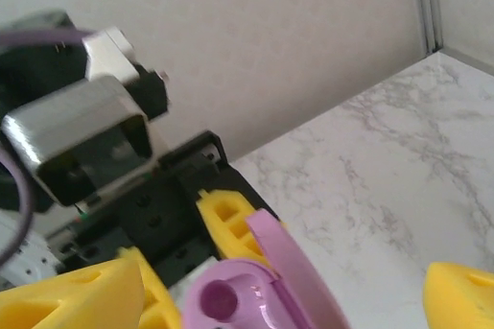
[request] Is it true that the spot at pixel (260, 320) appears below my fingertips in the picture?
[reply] Yes.
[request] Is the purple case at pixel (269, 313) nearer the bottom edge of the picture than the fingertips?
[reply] Yes.
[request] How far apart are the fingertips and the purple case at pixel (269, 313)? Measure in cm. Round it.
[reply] 5 cm.
